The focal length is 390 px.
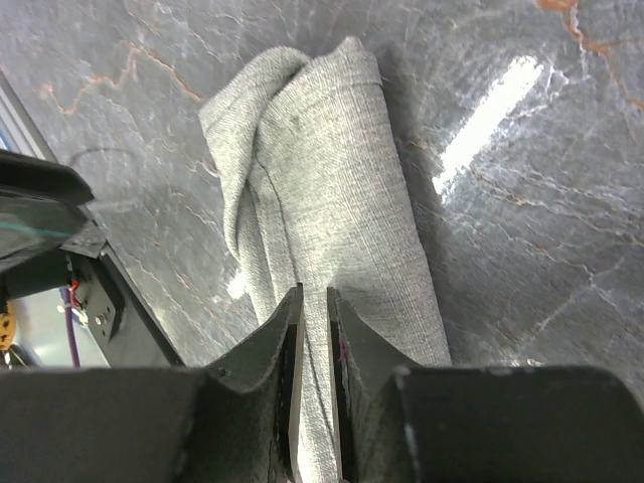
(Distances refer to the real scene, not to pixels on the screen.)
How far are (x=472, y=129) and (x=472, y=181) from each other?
17 millimetres

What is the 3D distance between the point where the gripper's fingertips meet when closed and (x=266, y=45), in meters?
0.114

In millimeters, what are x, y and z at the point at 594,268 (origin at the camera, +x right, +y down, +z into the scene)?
(79, 7, 113)

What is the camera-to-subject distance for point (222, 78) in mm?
198

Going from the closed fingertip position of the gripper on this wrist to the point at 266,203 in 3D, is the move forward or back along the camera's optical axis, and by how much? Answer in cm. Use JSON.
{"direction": "forward", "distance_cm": 2.2}

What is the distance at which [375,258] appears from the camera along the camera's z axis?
0.139 m

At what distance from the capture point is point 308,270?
0.164 metres

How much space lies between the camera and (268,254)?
176 millimetres

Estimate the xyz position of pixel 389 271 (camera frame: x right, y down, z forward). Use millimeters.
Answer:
(24, 10, 138)

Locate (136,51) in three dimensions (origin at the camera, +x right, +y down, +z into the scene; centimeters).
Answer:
(-11.5, -12.0, 24.5)

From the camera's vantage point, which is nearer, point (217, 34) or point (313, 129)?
point (313, 129)

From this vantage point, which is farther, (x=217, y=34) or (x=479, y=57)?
(x=217, y=34)

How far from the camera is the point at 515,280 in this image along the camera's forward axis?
5.05 inches

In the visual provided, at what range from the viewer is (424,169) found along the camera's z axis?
0.140 m

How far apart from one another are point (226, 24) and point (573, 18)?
147 millimetres

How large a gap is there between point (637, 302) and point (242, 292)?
0.595ft

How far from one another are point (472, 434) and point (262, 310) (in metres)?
0.161

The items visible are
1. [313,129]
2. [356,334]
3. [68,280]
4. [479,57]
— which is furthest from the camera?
[68,280]

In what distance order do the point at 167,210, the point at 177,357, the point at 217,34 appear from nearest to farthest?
the point at 217,34
the point at 167,210
the point at 177,357

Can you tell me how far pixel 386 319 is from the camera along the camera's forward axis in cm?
14.2

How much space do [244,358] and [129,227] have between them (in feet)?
0.877

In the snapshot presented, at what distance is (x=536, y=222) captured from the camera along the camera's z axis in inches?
4.73

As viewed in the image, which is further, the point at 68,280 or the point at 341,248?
the point at 68,280

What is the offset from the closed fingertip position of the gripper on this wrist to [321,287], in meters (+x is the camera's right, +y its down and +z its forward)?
(0.002, -0.003, 0.012)

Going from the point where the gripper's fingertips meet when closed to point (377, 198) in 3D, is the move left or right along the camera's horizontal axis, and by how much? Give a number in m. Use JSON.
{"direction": "right", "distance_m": 0.022}

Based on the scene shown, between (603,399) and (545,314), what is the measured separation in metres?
0.104

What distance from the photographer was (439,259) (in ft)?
0.473
